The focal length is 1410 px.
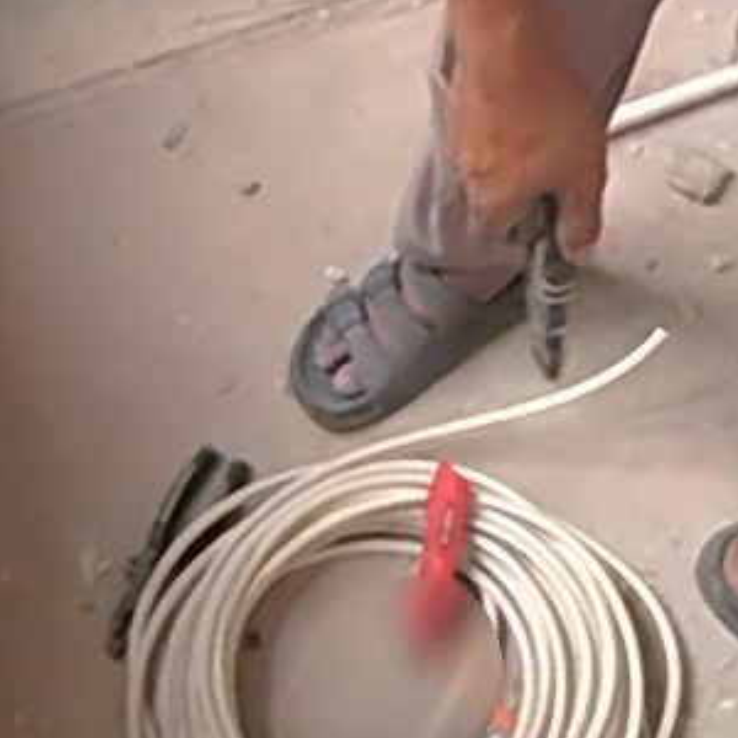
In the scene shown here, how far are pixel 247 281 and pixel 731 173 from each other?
465 millimetres

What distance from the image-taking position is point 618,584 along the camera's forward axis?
112.5 cm

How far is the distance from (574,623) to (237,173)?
545 mm

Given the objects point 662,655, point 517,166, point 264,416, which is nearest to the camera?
point 517,166

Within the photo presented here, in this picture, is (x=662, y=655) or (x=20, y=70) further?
(x=20, y=70)

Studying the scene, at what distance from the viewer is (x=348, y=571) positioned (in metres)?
1.15

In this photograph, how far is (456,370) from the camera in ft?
4.09

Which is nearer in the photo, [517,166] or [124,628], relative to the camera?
[517,166]

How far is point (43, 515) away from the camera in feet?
3.92

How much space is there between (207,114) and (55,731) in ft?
1.98

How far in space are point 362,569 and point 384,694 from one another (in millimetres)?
104

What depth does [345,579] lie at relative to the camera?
3.777 feet

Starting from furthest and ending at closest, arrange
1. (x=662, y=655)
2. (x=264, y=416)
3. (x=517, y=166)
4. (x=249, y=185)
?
(x=249, y=185)
(x=264, y=416)
(x=662, y=655)
(x=517, y=166)

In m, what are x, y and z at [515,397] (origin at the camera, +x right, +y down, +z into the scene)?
(0.126, 0.025, 1.209)

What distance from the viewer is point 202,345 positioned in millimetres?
1264

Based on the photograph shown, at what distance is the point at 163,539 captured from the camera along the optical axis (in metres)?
1.16

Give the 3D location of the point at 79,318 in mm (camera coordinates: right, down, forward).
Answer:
(-260, -45, 1288)

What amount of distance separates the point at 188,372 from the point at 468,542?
1.009 ft

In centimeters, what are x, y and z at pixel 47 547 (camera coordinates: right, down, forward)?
(-26.7, 14.9, 117.8)

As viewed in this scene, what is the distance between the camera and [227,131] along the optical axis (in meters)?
1.37

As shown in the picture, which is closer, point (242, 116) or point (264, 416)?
point (264, 416)

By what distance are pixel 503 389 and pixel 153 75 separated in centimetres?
48.6

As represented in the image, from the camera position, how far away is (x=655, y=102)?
4.421 feet
